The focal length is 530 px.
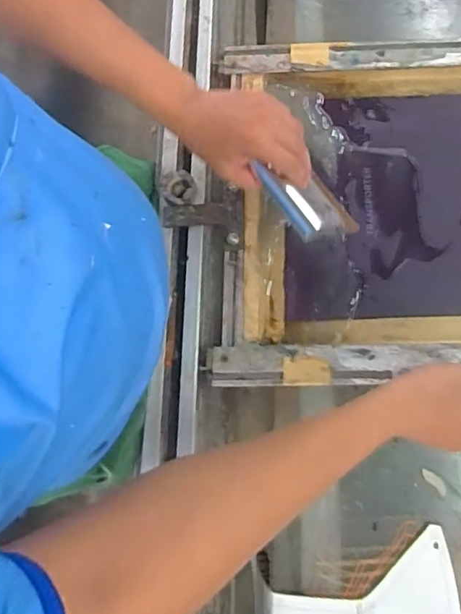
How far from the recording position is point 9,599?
0.298 meters

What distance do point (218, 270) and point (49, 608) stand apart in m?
0.356

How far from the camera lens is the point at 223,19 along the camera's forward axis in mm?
651

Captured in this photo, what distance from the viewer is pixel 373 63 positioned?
571 mm

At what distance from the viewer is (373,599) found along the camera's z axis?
1.888ft

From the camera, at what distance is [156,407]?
1.947ft

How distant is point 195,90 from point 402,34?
0.338 meters

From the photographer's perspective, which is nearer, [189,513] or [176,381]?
[189,513]

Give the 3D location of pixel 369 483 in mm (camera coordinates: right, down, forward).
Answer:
(148, 170, 580)

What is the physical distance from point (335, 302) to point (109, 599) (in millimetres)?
339

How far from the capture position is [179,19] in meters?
0.626

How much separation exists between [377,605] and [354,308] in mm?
279

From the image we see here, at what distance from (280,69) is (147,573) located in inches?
19.97

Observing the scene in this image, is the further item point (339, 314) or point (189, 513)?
point (339, 314)

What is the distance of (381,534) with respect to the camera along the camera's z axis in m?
0.578

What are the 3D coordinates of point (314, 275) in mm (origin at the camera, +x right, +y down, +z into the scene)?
(97, -40, 593)

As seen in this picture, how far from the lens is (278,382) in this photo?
573 mm

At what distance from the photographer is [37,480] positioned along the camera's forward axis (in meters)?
0.389

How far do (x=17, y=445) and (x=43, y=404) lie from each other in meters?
0.026

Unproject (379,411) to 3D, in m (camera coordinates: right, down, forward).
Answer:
(0.121, 0.077, 0.432)
